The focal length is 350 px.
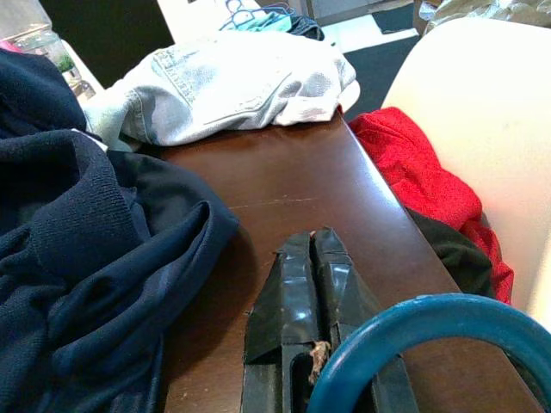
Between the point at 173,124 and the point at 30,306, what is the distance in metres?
0.224

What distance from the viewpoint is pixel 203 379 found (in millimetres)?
144

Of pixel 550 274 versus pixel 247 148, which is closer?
pixel 550 274

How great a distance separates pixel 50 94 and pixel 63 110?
13mm

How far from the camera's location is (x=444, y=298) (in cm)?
5.9

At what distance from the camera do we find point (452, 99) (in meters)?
0.292

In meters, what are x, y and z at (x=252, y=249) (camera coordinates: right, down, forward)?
(-0.012, 0.026, 0.195)

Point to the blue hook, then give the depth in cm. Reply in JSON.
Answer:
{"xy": [412, 331], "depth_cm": 5.8}

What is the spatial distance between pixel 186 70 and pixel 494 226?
295 mm

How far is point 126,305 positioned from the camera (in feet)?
0.463

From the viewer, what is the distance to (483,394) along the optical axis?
0.384 feet

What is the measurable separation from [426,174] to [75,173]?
25.6cm

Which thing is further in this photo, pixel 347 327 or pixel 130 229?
pixel 130 229

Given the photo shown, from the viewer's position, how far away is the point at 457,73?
288 mm

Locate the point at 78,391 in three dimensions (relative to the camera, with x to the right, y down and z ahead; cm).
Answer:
(-7.3, 7.1, 13.0)

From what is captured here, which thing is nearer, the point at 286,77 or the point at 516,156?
the point at 516,156

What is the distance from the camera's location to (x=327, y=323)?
2.62 inches

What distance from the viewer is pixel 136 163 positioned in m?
0.276
